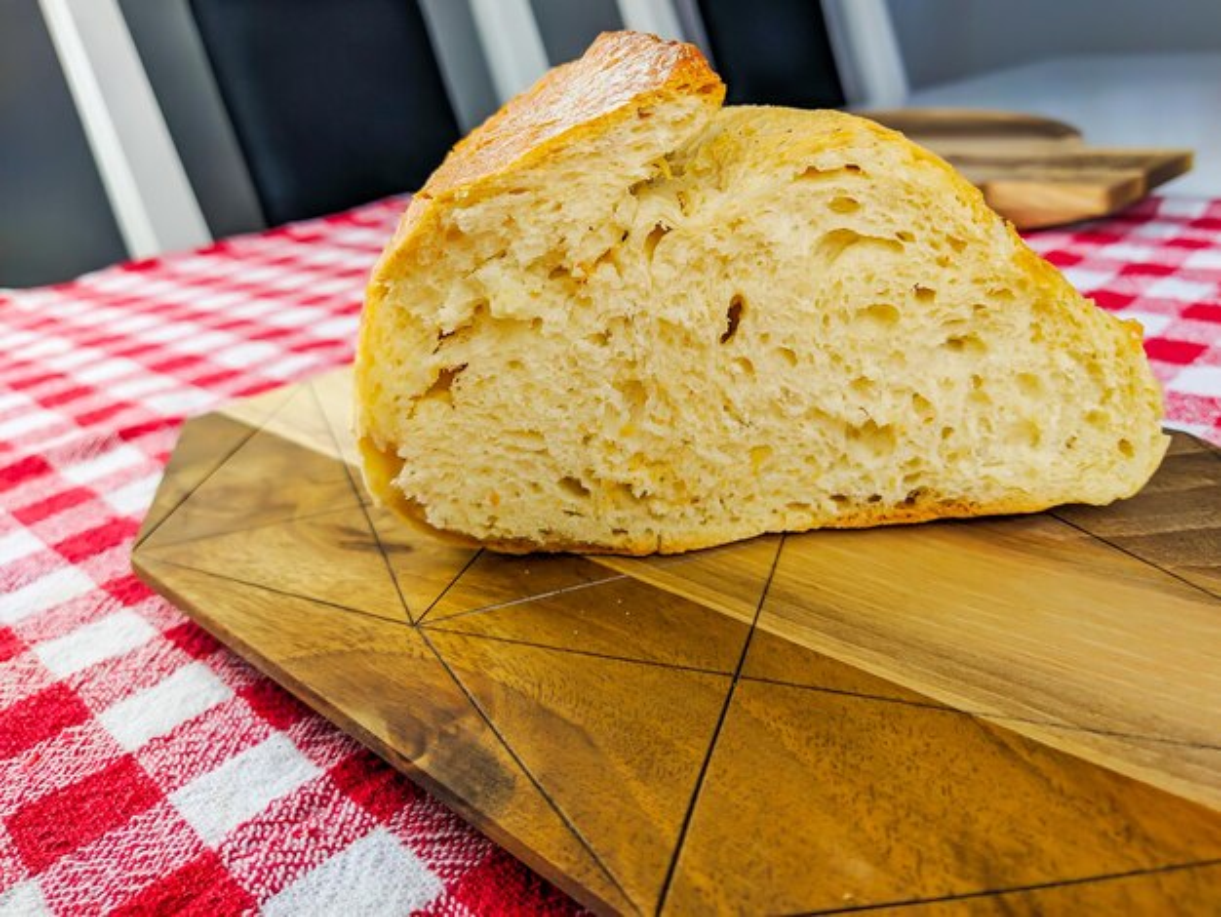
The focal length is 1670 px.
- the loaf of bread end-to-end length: 20.4 centimeters.
